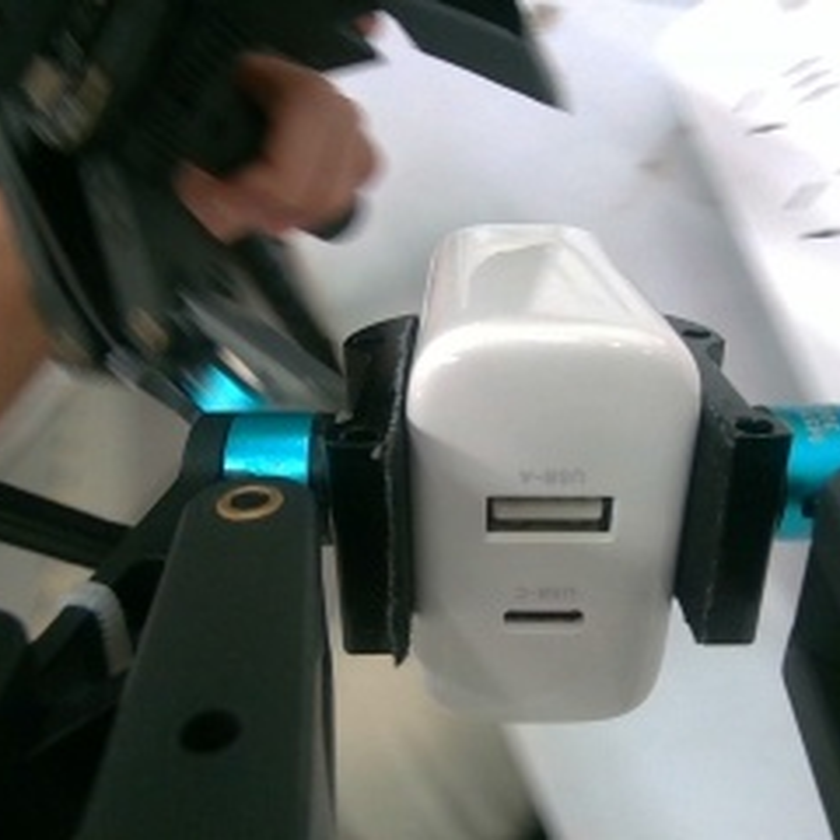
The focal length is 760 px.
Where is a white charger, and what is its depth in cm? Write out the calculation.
Position in the image: (554, 393)
Endpoints: (414, 472), (687, 472)
Size in the image = 687 - 414 = 273 px
Real size ≈ 3.3 cm
Depth = focal length · real size / size in the image = 760 · 3.3 / 273 = 9.2 cm
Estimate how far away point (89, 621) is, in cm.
6.9
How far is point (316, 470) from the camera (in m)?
0.088
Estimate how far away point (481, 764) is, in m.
0.198
